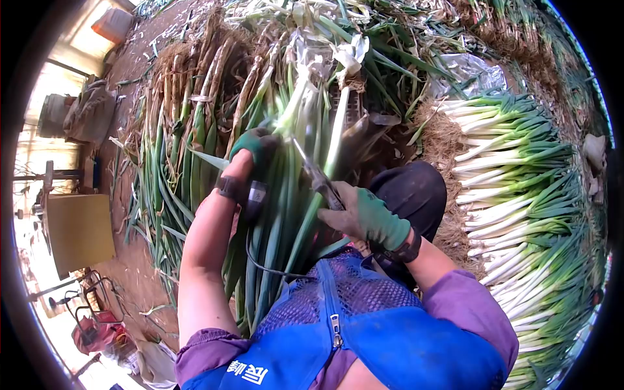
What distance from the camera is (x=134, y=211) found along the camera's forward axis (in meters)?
0.94

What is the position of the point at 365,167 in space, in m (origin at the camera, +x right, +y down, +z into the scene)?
(0.208, -0.138, 0.821)

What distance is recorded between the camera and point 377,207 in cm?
31.9

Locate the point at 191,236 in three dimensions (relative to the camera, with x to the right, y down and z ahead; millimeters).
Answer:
(-199, 58, 272)

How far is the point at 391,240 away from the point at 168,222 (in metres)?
0.65

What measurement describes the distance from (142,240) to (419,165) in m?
1.56

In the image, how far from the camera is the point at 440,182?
0.38 m

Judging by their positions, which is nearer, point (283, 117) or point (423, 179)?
point (423, 179)

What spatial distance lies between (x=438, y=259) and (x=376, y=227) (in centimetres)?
13.8

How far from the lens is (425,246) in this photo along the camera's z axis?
0.30 metres

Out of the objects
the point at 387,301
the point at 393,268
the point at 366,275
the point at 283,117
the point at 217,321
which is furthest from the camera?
the point at 283,117

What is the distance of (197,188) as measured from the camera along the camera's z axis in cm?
52.2

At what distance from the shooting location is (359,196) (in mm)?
326

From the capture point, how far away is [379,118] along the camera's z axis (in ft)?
2.62

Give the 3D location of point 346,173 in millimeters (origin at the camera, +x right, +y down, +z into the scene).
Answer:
(119, -107, 783)

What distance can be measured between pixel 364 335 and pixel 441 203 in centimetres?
33.9

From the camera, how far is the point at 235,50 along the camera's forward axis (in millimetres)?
553

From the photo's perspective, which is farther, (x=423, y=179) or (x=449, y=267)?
(x=423, y=179)

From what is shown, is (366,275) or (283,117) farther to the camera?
(283,117)

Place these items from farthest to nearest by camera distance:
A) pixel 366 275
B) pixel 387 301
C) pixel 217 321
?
1. pixel 366 275
2. pixel 387 301
3. pixel 217 321

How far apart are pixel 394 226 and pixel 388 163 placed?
2.038ft

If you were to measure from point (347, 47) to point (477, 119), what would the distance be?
0.64 meters

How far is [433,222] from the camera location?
38.1 centimetres
